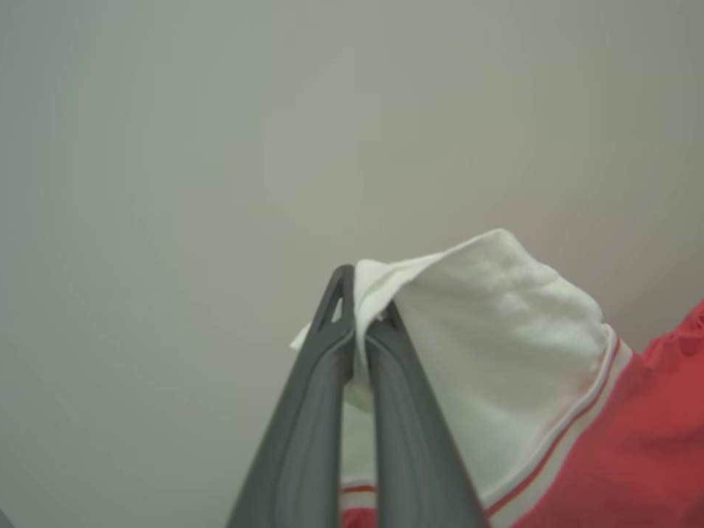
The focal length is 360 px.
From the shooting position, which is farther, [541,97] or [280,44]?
[541,97]

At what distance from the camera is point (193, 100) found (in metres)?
0.325

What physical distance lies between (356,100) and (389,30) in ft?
0.242

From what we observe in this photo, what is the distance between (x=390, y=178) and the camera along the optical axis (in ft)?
1.199

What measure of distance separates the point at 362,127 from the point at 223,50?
0.148 m

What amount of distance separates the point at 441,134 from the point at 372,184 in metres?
0.085

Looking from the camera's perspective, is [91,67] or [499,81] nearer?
[91,67]

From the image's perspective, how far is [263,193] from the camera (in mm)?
349

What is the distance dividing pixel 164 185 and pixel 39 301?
0.173 m

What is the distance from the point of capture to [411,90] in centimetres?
34.8

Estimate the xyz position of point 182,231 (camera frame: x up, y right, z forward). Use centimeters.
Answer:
(3.3, -16.7, 34.8)

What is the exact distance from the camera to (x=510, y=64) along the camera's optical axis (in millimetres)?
350

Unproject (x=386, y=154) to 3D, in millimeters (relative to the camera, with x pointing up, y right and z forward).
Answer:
(111, 35, 358)

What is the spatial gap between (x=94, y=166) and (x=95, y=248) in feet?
0.256

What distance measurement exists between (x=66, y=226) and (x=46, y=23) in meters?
0.183

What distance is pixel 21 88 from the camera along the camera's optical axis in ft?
0.984

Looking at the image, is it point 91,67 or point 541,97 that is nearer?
point 91,67

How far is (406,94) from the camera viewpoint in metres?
0.348

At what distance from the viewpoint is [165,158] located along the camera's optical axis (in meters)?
0.331

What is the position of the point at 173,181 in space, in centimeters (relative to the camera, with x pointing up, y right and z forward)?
(8.0, -17.1, 33.6)

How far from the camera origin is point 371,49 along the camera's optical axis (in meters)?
0.338
